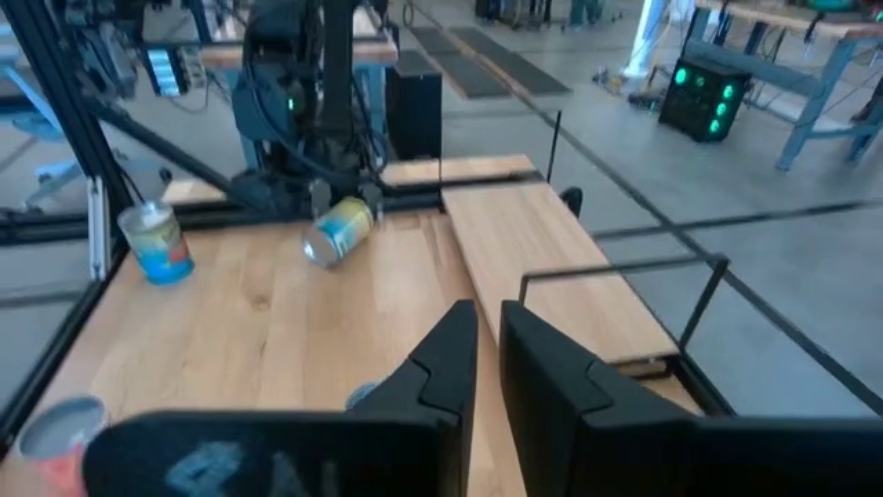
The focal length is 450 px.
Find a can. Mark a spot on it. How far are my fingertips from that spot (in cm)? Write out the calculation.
Where the fingertips would meet: at (484, 321), depth ≈ 10.9 cm
Can: at (148, 222), depth ≈ 59.8 cm
Ahead = object depth - fingertip depth = 59.8 - 10.9 = 48.9 cm
Right of the fingertips ≈ -40.5 cm
Down from the fingertips ≈ -4.9 cm
Total distance = sqrt(ahead^2 + right^2 + down^2) = sqrt(48.9^2 + (-40.5)^2 + (-4.9)^2) = 63.7 cm
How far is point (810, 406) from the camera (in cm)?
147.2
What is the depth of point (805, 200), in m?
2.623
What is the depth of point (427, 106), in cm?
259.6
